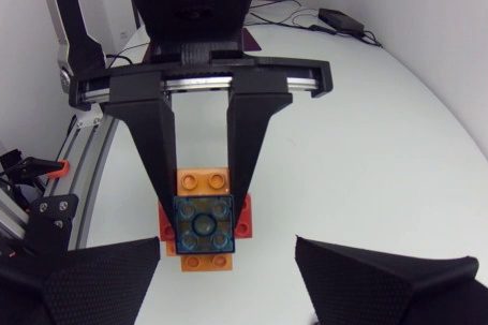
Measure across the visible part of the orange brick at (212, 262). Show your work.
Physical span ≈ 2.9 cm
Edges: (181, 262), (232, 262)
Span in pixels = 232 - 181 = 51 px
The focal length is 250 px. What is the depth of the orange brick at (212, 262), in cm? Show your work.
Distance from the camera = focal length * physical span / span in pixels = 250 * 2.9 / 51 = 14.2 cm
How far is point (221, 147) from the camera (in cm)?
38.5
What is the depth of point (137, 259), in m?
0.09
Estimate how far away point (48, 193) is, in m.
0.29
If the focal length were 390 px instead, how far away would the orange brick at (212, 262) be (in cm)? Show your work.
Distance from the camera = focal length * physical span / span in pixels = 390 * 2.9 / 51 = 22.2 cm
